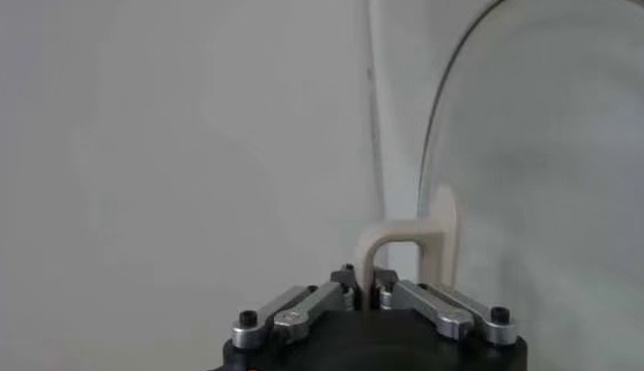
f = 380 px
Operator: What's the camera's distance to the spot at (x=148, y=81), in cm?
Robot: 44.6
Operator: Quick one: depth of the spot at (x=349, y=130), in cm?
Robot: 48.4
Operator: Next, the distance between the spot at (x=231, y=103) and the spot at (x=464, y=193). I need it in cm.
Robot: 30.4
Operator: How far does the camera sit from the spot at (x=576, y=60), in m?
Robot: 0.155
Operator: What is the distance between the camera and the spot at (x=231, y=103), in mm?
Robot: 462
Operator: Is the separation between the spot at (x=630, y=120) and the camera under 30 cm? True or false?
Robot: true
